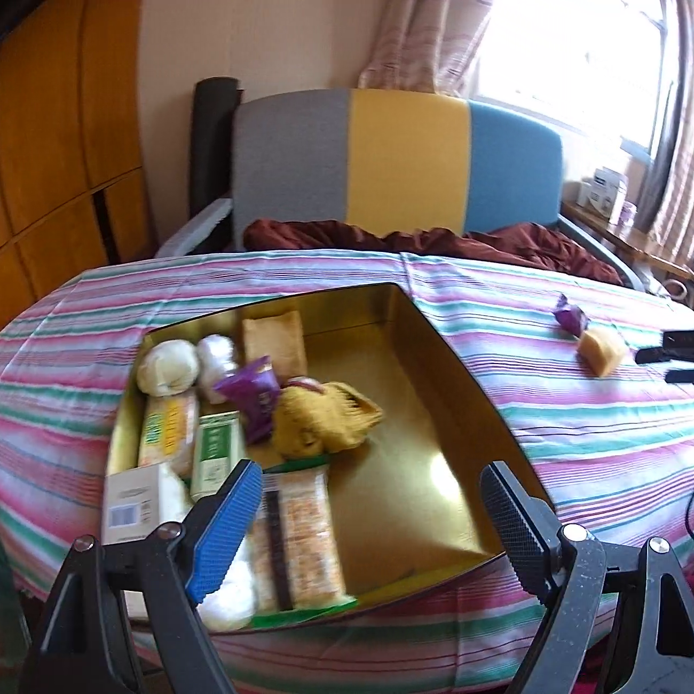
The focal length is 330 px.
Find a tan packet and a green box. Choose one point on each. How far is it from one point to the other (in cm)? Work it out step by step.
Tan packet: at (271, 342), depth ≈ 29.2 cm
Green box: at (214, 454), depth ≈ 20.3 cm
Offset across the image ≈ 8.5 cm
Depth offset = 29.2 - 20.3 = 8.9 cm
Straight-line distance = √(offset across the image² + depth offset²) = √(8.5² + 8.9²) = 12.3 cm
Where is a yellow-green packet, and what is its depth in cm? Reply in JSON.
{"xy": [167, 432], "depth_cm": 22.5}
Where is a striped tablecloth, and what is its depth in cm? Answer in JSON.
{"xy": [586, 426], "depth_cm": 27.2}
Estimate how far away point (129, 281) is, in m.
0.461
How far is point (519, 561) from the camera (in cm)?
7.3
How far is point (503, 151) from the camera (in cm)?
82.9
